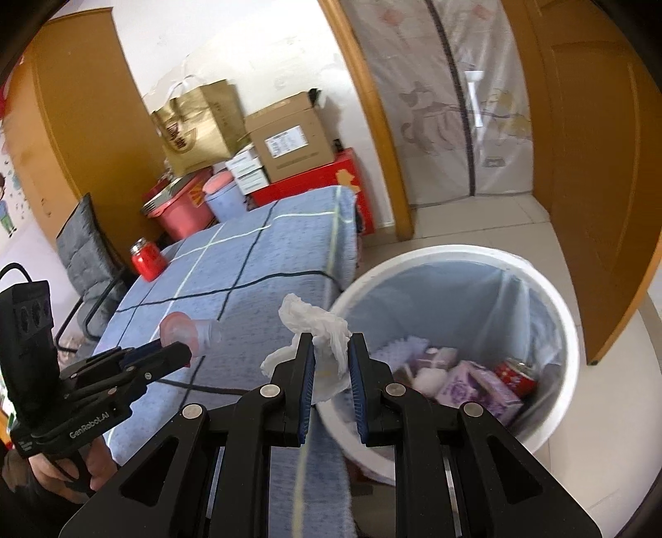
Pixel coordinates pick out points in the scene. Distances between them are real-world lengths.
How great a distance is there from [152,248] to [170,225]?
0.435m

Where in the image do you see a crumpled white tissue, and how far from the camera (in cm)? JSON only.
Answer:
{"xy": [319, 331], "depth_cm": 13.5}

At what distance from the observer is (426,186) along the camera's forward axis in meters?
1.222

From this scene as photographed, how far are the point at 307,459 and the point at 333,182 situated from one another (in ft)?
2.708

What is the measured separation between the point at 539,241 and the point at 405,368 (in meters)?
1.033

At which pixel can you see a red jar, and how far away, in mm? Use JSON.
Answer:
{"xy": [147, 259], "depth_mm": 527}

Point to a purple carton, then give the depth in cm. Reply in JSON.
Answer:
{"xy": [476, 385], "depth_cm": 18.1}

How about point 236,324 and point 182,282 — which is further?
point 182,282

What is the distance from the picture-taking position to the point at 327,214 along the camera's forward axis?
0.443 meters

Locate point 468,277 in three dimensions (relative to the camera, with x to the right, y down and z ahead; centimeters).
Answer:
(16.0, -0.1, 25.9)

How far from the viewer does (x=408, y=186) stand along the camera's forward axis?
48.93 inches

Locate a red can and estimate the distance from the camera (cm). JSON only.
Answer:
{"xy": [517, 373], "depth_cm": 17.6}

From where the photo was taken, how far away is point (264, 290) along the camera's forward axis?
31.8 centimetres

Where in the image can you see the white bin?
(559,315)

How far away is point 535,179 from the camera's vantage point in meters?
0.953

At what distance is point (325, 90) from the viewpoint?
2.460 feet

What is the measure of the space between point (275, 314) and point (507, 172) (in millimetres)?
1399

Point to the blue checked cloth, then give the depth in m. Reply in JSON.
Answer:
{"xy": [248, 265], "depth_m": 0.393}

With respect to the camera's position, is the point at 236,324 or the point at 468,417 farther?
the point at 236,324

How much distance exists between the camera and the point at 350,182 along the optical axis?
0.836m

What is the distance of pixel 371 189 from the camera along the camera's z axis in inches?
39.53

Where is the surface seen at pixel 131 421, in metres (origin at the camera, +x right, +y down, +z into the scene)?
(-0.263, 0.191, 0.222)

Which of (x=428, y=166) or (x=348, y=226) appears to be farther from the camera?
(x=428, y=166)
